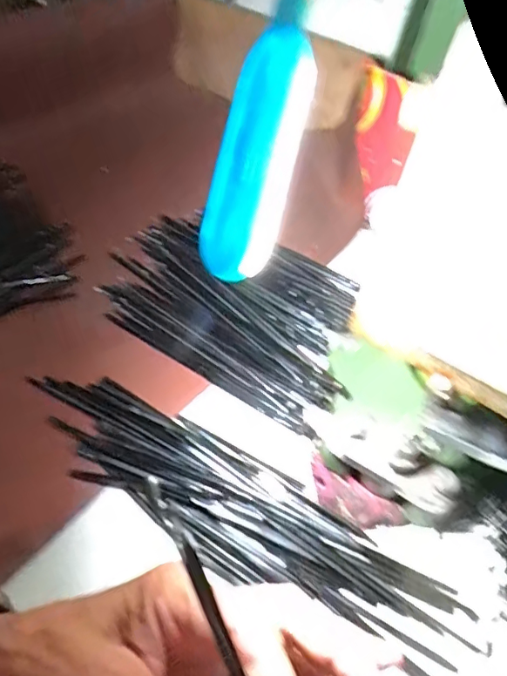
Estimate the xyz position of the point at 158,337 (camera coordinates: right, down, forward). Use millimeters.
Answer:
(-73, 0, 393)

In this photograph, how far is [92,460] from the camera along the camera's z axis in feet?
1.056

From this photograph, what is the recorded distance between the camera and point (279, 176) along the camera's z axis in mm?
155

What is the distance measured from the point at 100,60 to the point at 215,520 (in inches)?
25.30

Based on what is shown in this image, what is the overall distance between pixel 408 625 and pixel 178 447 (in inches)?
6.55

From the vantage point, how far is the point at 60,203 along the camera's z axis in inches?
33.32

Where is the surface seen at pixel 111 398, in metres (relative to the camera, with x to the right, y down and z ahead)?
(-0.095, 0.041, 0.344)

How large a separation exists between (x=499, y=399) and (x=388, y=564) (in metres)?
0.154

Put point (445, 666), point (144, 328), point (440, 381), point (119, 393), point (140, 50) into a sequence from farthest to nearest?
1. point (140, 50)
2. point (144, 328)
3. point (119, 393)
4. point (445, 666)
5. point (440, 381)

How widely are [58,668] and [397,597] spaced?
7.72 inches

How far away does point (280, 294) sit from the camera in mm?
407

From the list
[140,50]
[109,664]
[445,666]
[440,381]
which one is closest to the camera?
[109,664]

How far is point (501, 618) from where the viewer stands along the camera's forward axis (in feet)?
0.947

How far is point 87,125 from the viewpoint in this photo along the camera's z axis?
2.195 ft

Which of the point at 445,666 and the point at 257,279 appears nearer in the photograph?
the point at 445,666

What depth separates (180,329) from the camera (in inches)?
15.76

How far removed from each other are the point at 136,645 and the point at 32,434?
0.199m

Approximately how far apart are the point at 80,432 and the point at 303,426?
14.8 cm

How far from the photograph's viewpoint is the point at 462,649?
277 mm

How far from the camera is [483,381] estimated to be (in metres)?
0.195

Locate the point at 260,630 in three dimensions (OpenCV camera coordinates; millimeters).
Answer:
(2, 106, 185)

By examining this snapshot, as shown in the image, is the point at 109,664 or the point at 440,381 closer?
the point at 109,664

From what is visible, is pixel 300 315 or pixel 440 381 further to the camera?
pixel 300 315
